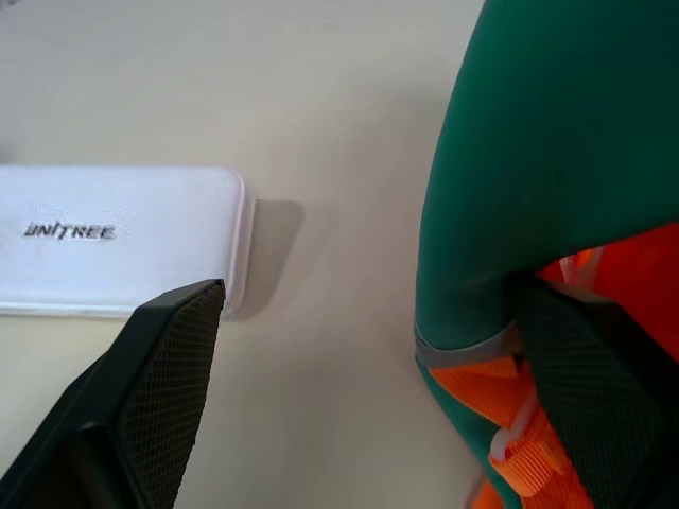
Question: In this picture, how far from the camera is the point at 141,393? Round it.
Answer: 6 centimeters.

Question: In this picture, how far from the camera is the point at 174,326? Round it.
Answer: 7 centimeters.

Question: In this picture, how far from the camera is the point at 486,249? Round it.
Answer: 8 centimeters.

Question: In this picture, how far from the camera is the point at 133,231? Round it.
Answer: 18 centimeters.

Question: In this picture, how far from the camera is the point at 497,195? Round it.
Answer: 7 centimeters.

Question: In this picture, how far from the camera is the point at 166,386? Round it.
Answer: 7 centimeters.

